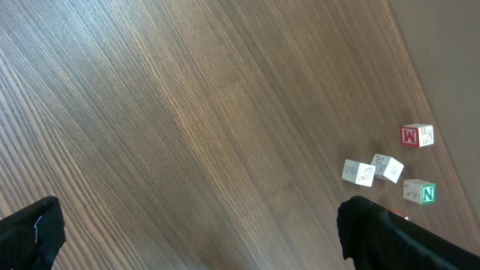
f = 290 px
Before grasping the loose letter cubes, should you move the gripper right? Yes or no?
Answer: Yes
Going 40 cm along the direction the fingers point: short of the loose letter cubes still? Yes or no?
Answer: No
